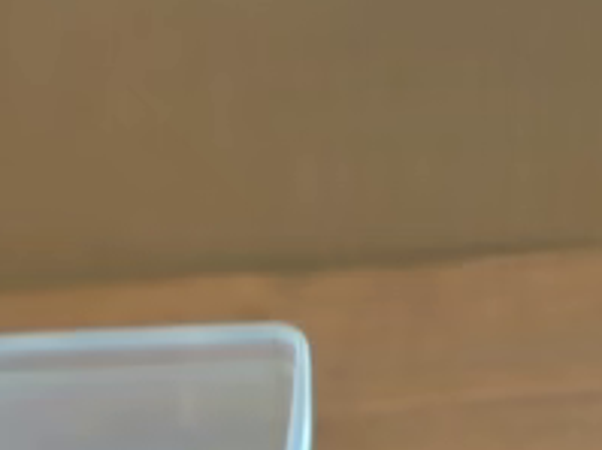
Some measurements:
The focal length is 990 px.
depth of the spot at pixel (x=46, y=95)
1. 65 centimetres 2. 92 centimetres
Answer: 1
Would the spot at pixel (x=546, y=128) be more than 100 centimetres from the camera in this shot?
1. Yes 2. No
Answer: 2
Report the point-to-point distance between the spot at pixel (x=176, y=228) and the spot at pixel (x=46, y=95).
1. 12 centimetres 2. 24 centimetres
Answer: 1
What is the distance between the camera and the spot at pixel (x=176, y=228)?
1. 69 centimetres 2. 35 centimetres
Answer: 1
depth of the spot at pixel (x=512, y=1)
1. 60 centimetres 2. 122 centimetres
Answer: 1
